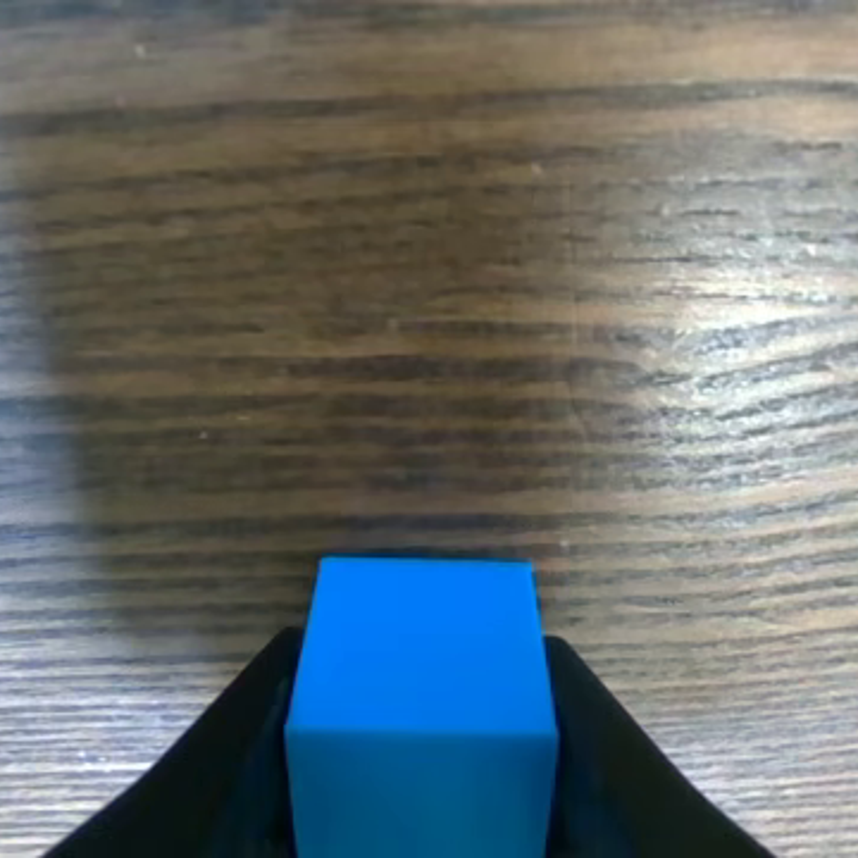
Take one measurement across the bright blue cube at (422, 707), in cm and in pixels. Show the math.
Real size ≈ 2.6 cm
Edge pixels: (291, 707), (551, 707)
Apparent size = 551 - 291 = 260 px
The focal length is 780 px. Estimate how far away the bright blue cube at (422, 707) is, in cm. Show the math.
Distance = focal length * real size / apparent size = 780 * 2.6 / 260 = 7.8 cm
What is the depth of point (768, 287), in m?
0.08
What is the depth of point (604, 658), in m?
0.10
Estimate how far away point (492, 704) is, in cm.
7.7
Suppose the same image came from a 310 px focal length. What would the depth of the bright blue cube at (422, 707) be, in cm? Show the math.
Distance = focal length * real size / apparent size = 310 * 2.6 / 260 = 3.1 cm
